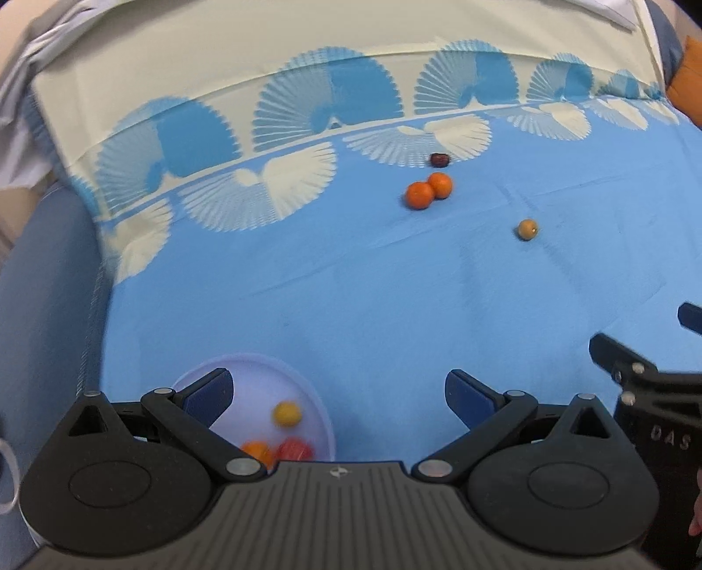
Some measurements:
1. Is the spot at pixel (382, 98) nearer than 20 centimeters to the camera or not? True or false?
false
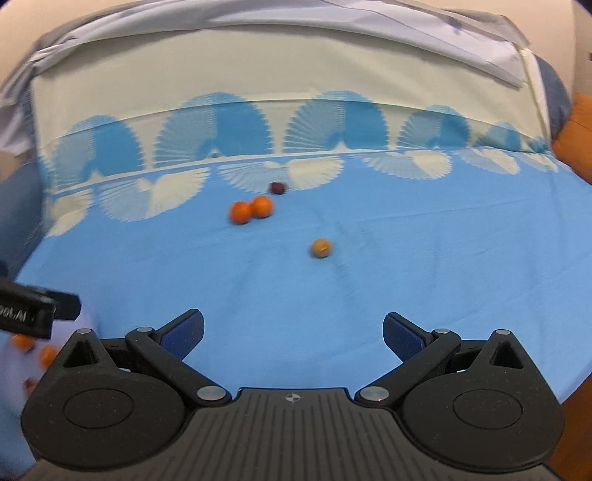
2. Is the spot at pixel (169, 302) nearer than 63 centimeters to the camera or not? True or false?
true
